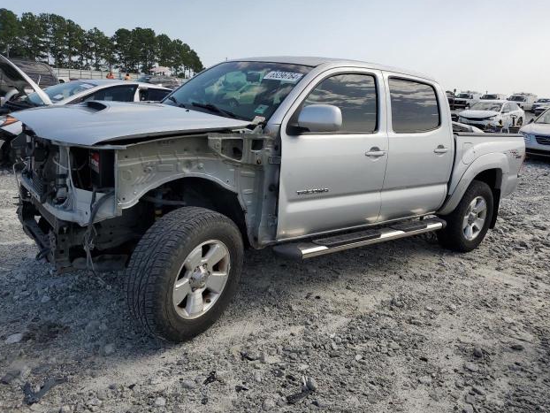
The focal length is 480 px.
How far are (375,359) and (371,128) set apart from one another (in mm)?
1962

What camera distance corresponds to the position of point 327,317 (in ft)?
12.3

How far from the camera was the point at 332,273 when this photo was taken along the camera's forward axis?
183 inches

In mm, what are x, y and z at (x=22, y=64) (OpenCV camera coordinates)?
(-5969, -3367, 11438)

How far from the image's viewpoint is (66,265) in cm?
317

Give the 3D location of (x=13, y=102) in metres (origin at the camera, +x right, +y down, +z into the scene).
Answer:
(-4.66, -1.86, 8.62)

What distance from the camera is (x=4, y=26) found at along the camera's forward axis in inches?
3093

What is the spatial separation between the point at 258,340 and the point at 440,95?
3.28 meters

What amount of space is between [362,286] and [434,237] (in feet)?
6.89

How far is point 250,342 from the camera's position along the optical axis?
3.32 metres

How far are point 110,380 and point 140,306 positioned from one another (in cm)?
45

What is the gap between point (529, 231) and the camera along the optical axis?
6.67 metres

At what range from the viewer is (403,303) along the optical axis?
4.12 metres

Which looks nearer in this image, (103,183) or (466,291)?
(103,183)

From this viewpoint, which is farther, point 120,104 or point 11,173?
point 11,173

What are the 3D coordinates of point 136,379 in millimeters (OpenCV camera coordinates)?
(-810, 1015, 2833)

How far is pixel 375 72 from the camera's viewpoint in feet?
14.1

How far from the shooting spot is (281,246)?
12.2 feet

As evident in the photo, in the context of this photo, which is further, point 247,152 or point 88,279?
point 88,279

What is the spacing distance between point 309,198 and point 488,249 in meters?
3.15

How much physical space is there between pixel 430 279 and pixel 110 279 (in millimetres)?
2999

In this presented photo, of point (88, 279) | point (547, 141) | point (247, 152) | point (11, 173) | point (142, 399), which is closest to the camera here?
point (142, 399)

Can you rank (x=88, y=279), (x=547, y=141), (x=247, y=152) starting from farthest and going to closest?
(x=547, y=141), (x=88, y=279), (x=247, y=152)
